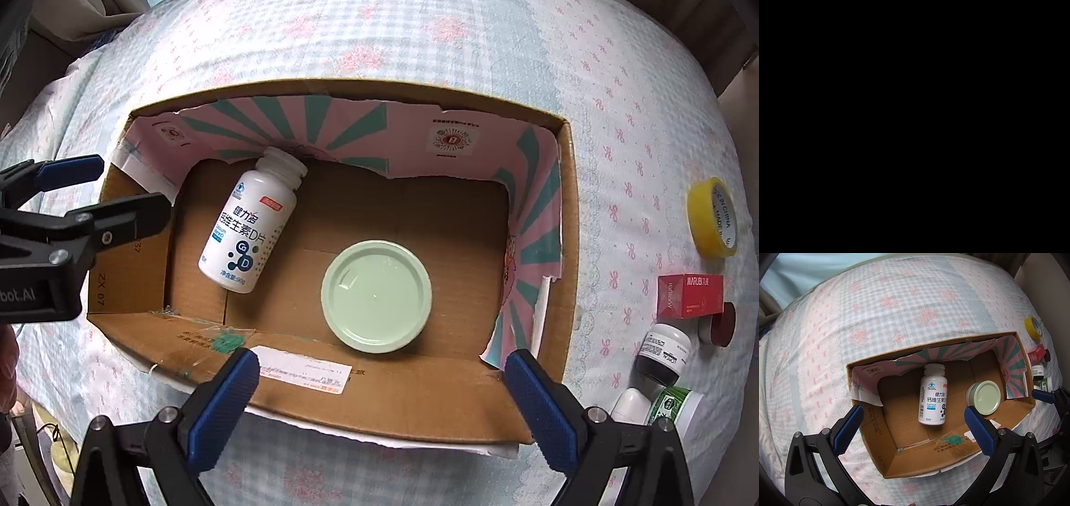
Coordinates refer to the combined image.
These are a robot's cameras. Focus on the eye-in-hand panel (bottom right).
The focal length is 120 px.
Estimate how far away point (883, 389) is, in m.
0.23
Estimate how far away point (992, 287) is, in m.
0.30
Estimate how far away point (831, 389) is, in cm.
22.5
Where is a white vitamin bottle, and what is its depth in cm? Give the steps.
Position in the image: (933, 395)
Edge pixels: (931, 425), (935, 363)
Size in the image = √((935 − 931)² + (425 − 363)²) = 62 px
Real size ≈ 10.5 cm
Distance from the camera = focal length × real size ÷ size in the image = 120 × 10.5 ÷ 62 = 20.3 cm
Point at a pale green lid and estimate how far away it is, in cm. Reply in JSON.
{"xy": [984, 397], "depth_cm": 20.0}
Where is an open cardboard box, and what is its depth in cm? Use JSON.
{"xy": [914, 463], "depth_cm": 14.3}
